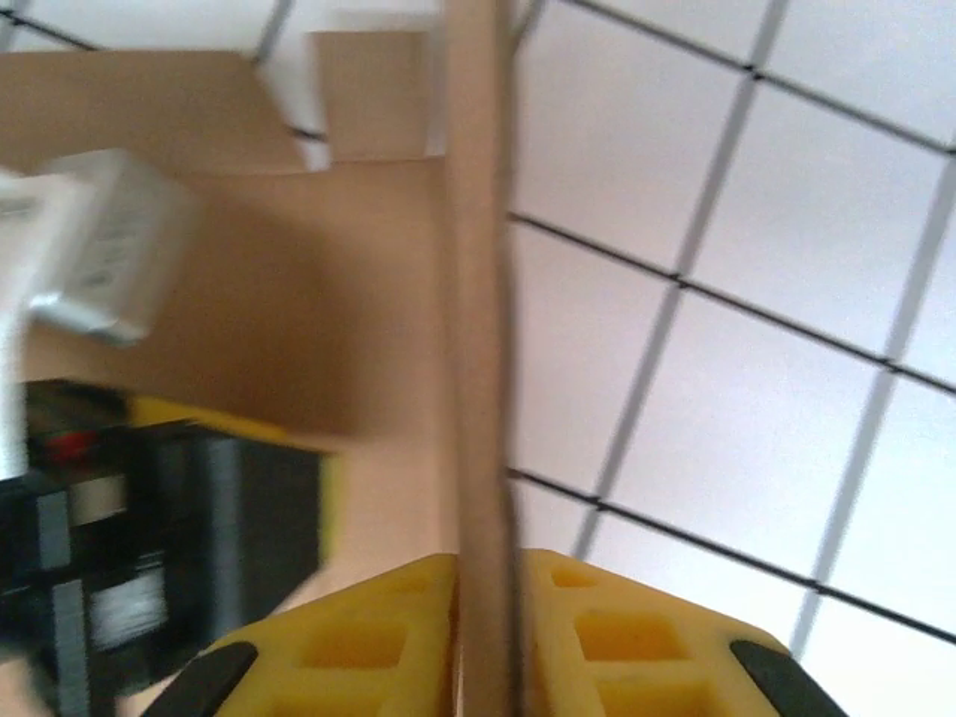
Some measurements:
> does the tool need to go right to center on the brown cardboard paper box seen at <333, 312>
no
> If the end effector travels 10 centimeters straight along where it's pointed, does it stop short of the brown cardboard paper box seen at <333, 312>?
yes
